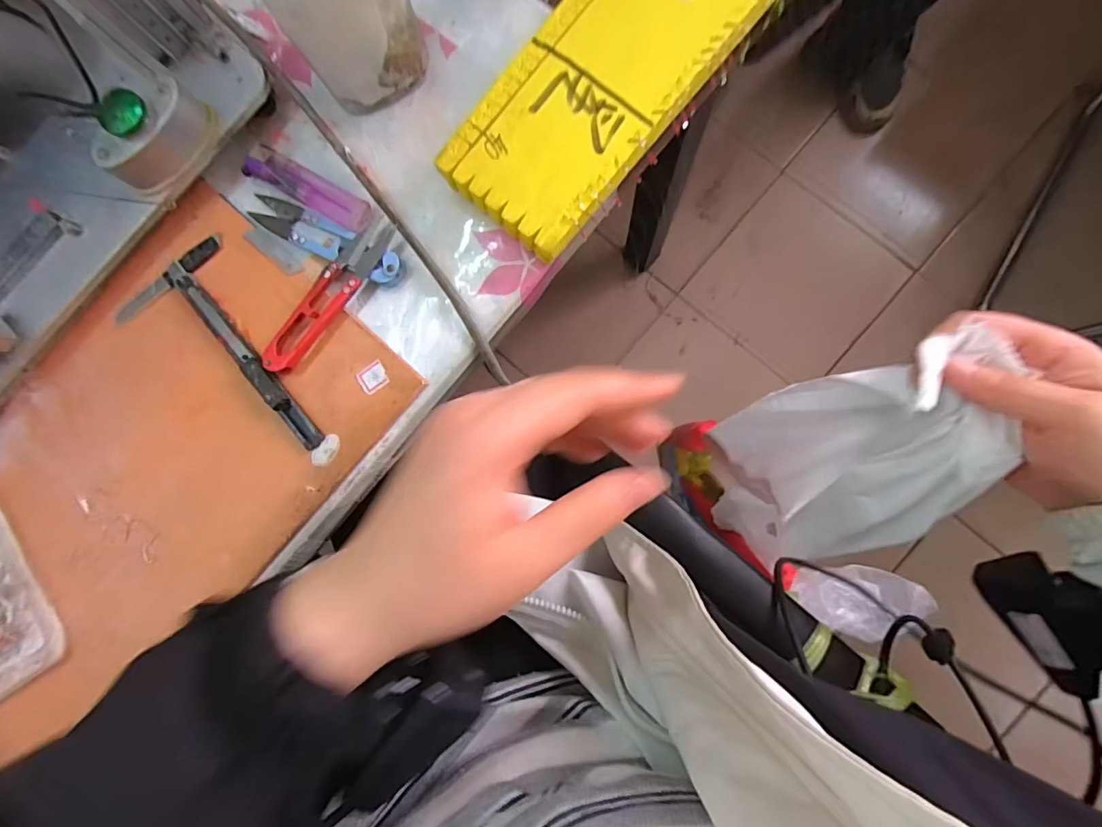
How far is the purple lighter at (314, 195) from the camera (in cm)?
28.9
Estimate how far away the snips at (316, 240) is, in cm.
28.4
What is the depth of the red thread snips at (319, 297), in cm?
28.0
